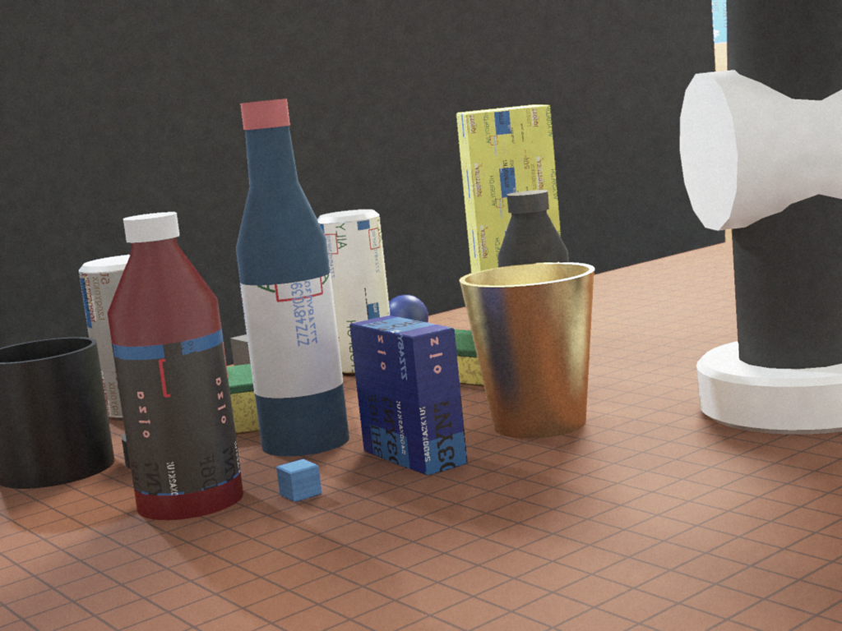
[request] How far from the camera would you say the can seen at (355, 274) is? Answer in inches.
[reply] Around 38.9 inches
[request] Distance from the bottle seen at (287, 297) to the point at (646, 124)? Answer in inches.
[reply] Around 49.1 inches
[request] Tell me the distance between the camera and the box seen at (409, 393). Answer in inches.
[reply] Around 28.6 inches
